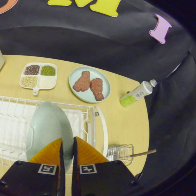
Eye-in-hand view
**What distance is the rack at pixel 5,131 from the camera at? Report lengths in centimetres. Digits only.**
19.3

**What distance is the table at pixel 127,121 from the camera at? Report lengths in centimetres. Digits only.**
47.1

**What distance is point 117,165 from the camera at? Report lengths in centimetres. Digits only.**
6.5

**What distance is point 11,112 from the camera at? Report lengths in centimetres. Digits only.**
23.5

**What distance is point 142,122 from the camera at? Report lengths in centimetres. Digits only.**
52.9

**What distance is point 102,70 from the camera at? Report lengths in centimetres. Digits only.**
59.9

